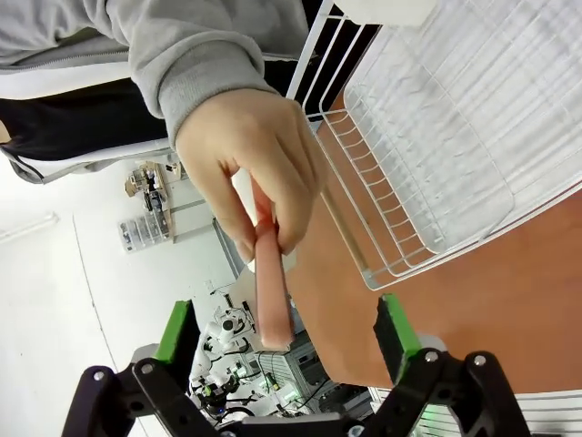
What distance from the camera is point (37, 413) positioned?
11.458 feet

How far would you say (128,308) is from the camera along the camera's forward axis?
15.491 feet

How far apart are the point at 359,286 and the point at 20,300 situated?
583.0cm

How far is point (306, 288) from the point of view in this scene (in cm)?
96.8

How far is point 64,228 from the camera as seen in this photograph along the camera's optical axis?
4.683 metres

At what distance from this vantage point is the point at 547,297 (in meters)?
0.319

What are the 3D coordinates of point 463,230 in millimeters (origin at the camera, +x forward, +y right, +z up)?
(425, 245, -9)

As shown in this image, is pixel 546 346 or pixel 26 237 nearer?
pixel 546 346

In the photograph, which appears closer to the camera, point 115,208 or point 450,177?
point 450,177

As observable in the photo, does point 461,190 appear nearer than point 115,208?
Yes

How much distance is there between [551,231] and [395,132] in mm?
279

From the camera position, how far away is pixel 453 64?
34.8 centimetres

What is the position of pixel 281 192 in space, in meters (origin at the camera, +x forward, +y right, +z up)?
(0.204, -0.006, 0.020)

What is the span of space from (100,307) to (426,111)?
546.5cm

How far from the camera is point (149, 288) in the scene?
16.213 feet

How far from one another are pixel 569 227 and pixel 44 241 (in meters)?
6.187

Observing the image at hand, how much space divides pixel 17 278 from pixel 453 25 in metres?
6.248

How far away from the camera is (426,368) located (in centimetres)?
8.9

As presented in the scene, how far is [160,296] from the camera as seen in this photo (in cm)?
496.7

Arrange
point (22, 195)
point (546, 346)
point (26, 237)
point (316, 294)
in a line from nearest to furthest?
point (546, 346) → point (316, 294) → point (22, 195) → point (26, 237)

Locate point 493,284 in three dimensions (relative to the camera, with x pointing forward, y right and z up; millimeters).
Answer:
(397, 285, -85)

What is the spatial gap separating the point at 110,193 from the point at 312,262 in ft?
16.817

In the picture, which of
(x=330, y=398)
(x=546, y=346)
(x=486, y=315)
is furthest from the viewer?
(x=330, y=398)
